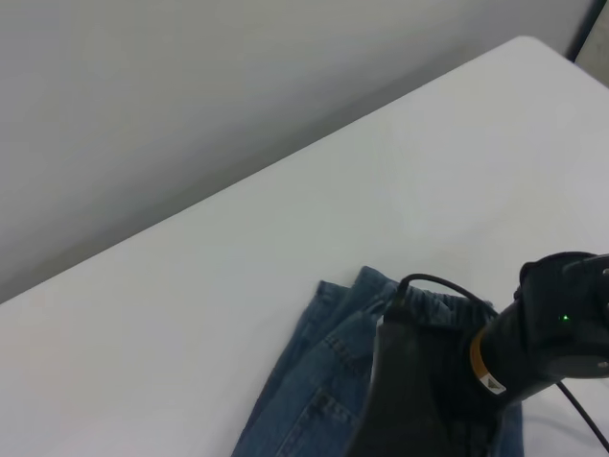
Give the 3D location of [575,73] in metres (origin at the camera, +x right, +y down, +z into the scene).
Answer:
(0.409, -0.234, 0.893)

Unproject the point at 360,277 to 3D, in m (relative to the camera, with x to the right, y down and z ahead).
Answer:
(0.062, 0.055, 0.652)

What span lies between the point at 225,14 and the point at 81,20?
0.153m

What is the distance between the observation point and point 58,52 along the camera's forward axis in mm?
540

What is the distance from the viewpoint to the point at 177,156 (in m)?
0.732

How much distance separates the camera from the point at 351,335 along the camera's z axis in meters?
0.578

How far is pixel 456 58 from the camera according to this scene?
3.150 feet

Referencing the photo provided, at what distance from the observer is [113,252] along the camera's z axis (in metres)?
0.686

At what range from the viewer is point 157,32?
58.7cm

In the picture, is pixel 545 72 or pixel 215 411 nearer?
pixel 215 411

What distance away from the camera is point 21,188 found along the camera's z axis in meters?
0.627

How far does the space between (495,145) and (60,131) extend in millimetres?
543

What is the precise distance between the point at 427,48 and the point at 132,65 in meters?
0.477

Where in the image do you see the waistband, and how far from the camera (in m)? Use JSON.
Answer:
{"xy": [441, 309], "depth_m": 0.606}

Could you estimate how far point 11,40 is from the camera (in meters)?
0.507

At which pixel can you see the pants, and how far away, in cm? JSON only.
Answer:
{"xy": [315, 402], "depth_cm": 55.7}

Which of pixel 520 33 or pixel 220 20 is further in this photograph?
pixel 520 33

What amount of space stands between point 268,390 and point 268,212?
9.05 inches
